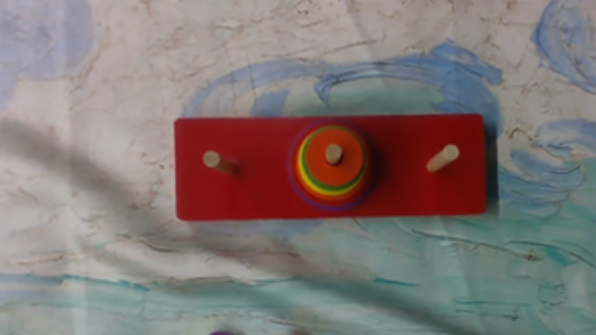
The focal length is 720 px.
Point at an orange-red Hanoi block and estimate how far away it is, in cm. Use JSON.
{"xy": [354, 166], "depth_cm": 37.3}
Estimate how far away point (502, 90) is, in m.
0.433
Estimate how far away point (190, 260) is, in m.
0.419
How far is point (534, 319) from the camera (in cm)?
43.0
